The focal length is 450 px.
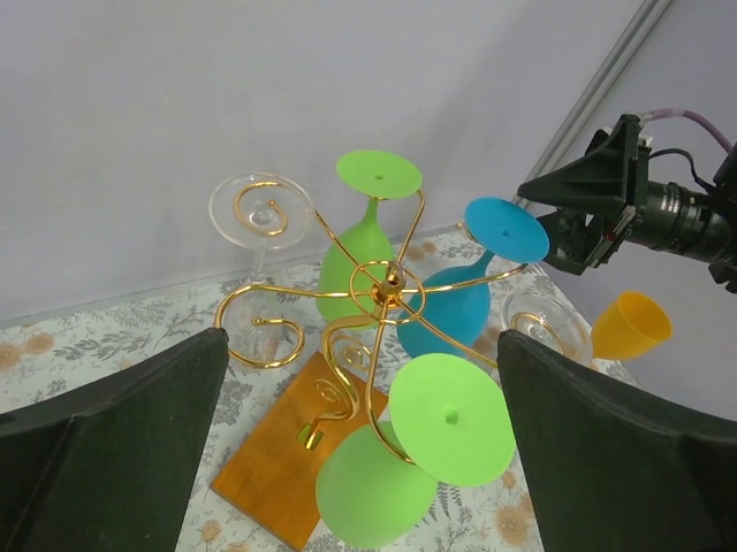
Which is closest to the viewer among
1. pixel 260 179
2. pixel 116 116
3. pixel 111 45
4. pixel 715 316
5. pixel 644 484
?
pixel 644 484

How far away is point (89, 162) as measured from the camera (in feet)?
1.482

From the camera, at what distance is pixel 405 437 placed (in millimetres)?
226

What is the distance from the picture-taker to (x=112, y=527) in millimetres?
84

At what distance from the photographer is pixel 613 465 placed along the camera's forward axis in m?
0.080

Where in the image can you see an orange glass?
(632, 327)

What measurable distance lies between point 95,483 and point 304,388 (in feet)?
1.678

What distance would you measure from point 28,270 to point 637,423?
63.2cm

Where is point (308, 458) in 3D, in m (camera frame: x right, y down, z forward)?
(-0.075, 0.209, 0.525)

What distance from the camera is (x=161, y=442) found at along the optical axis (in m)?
0.103

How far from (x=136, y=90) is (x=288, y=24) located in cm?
16.0

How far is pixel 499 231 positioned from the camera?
362 mm

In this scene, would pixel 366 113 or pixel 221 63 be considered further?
pixel 366 113

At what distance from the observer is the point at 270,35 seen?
0.440 m

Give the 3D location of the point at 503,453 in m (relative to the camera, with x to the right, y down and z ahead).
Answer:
(0.070, 0.091, 0.235)

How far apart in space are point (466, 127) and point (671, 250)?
1.273ft

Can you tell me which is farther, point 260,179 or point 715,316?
point 715,316

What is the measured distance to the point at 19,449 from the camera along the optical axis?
62 millimetres
